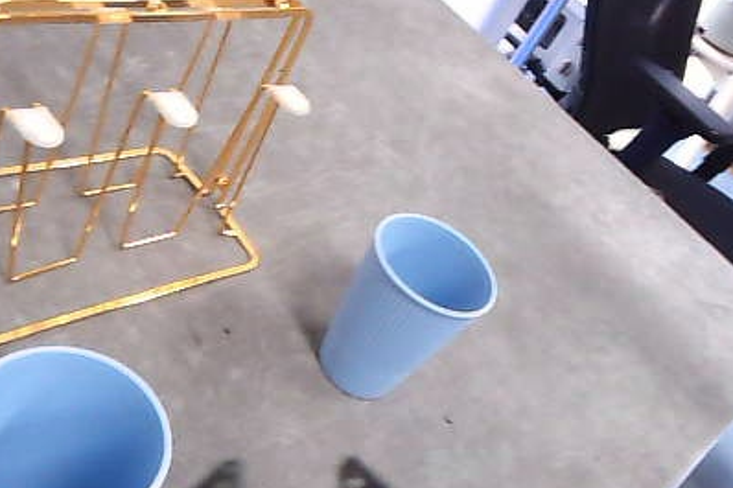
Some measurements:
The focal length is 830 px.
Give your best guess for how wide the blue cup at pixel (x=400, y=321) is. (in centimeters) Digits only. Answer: 7.0
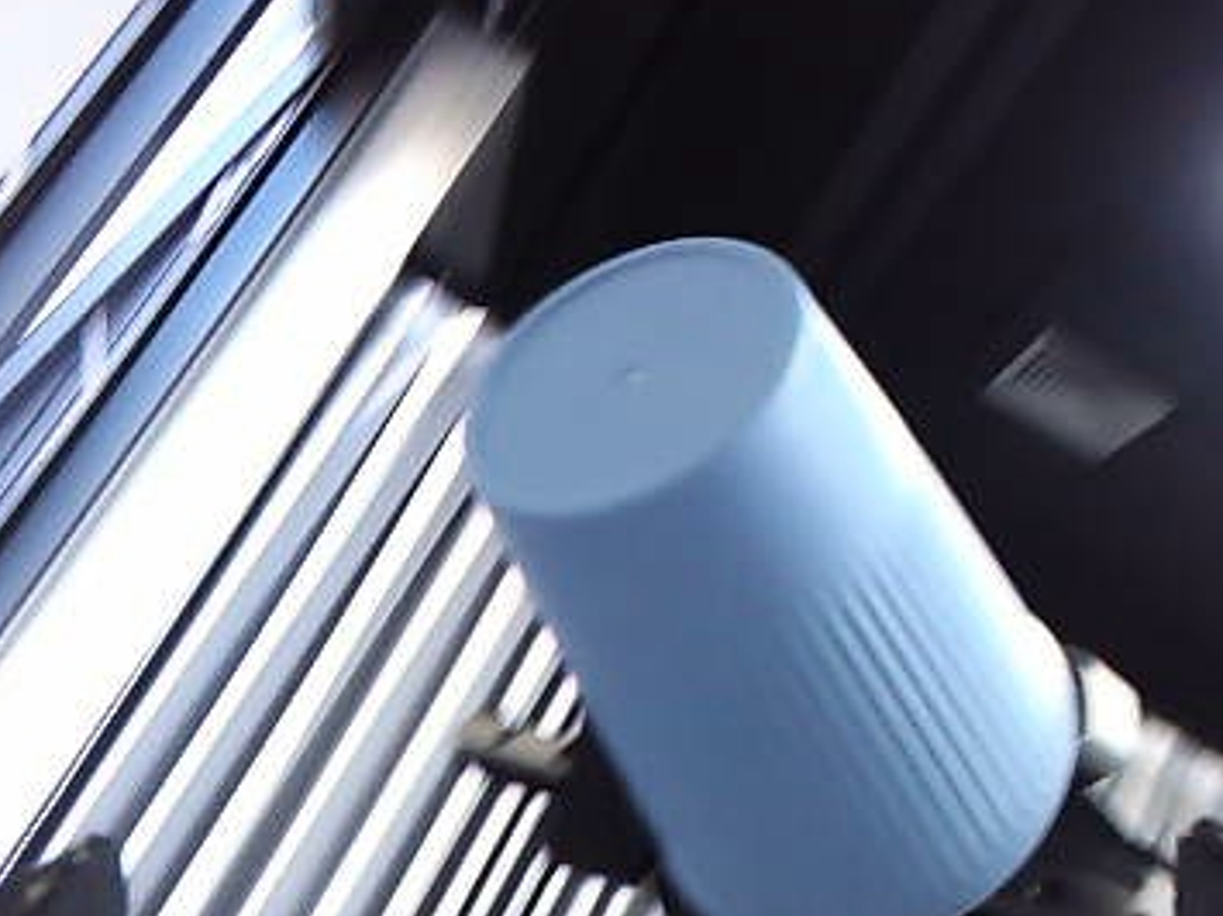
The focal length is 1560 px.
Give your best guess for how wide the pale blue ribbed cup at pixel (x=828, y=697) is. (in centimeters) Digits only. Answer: 7.4
